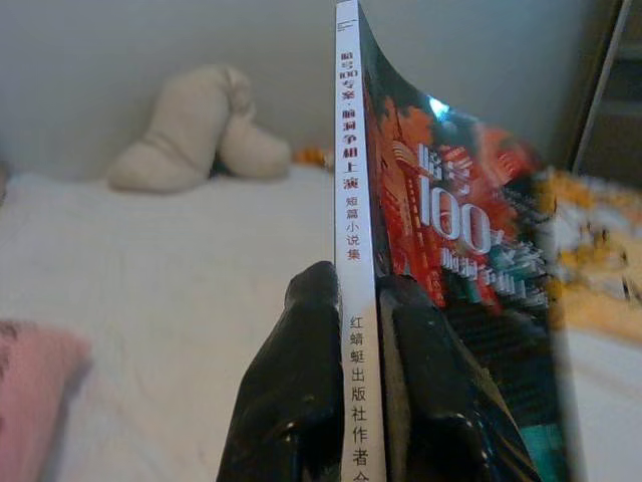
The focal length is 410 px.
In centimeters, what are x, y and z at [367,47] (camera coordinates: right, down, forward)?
(1.4, -6.8, 14.1)

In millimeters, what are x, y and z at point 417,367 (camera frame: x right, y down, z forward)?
(15, 20, 65)

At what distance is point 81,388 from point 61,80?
33.26 inches

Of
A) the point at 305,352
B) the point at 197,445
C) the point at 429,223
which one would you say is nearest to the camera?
the point at 305,352

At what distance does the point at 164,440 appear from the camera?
1.200ft

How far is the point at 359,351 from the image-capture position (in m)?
0.09

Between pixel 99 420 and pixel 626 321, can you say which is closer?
pixel 99 420

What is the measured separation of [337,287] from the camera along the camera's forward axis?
0.281 feet

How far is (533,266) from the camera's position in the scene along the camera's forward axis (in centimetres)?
17.1

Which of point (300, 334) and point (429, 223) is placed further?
point (429, 223)

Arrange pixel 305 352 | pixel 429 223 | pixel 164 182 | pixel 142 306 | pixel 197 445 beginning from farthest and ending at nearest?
pixel 164 182
pixel 142 306
pixel 197 445
pixel 429 223
pixel 305 352

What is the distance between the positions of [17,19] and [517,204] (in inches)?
44.11

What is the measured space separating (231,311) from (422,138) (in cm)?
45.6

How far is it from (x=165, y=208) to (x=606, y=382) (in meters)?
0.82

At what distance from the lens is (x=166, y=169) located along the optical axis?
37.57 inches

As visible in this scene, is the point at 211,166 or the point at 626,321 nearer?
the point at 626,321

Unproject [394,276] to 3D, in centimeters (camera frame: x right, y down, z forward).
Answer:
(1.6, 0.7, 9.2)

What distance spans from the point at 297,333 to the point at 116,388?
1.410 feet

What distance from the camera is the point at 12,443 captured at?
0.851 feet

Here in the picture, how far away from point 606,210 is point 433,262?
1.05 metres

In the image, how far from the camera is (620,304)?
0.59 metres

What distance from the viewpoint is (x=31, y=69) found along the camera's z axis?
0.92 meters

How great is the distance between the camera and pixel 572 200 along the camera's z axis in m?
1.04
